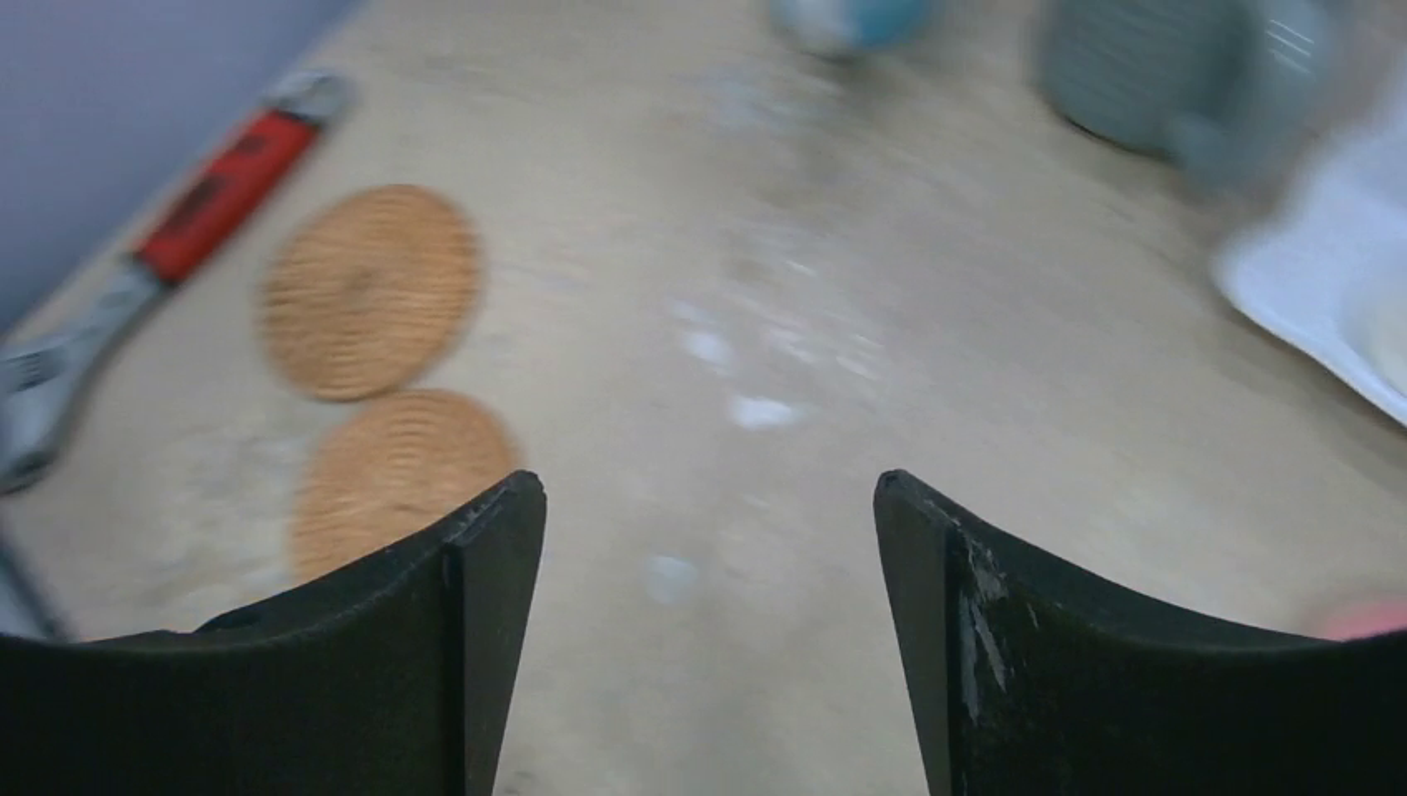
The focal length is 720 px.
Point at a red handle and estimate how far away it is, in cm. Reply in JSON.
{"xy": [218, 203], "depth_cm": 34.0}
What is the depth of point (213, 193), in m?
0.342
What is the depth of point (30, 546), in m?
0.313
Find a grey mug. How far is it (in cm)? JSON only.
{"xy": [1185, 78], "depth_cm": 24.9}
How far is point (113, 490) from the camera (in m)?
0.315
